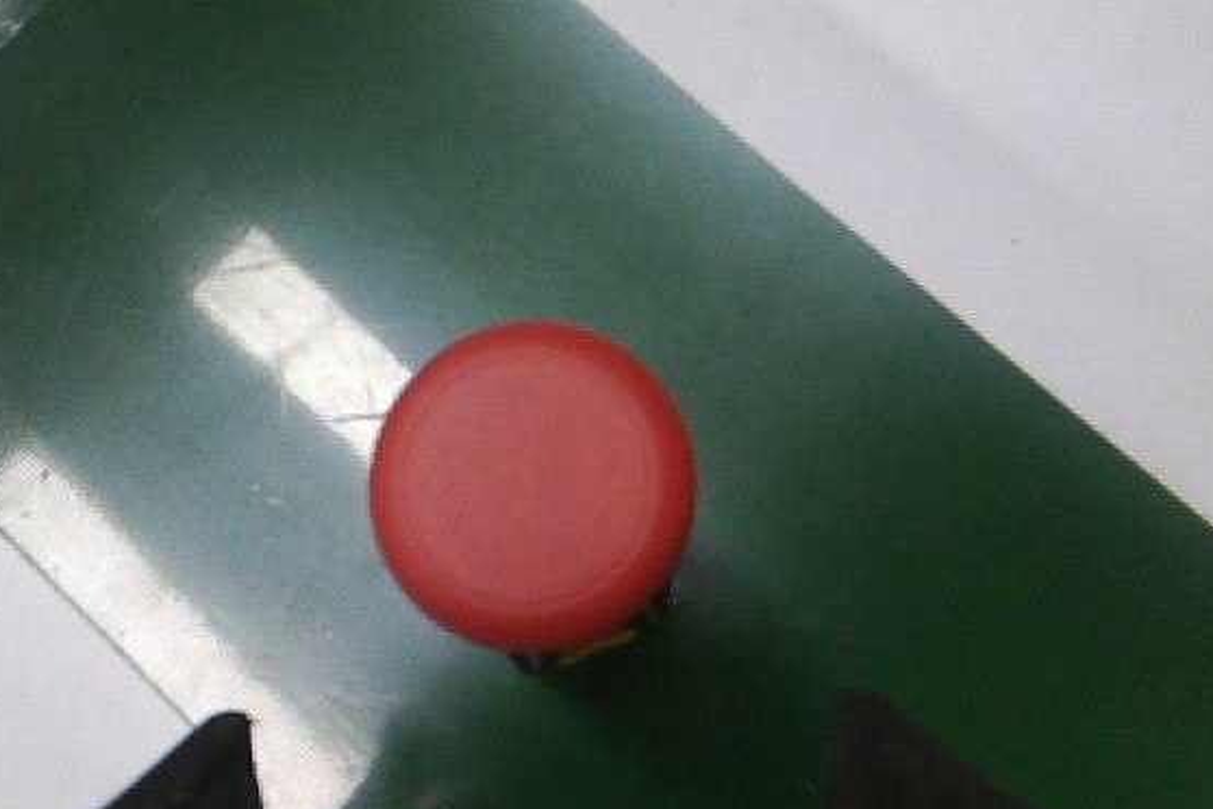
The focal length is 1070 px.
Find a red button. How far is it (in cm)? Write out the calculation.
Pixel: (533, 464)
Opposite edges: (460, 634), (606, 340)
Apparent size = √((606 − 460)² + (634 − 340)²) = 328 px
Physical size ≈ 3.3 cm
Depth = focal length × physical size ÷ apparent size = 1070 × 3.3 ÷ 328 = 10.8 cm
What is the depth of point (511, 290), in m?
0.20
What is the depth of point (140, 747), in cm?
26.6
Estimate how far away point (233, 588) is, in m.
0.20
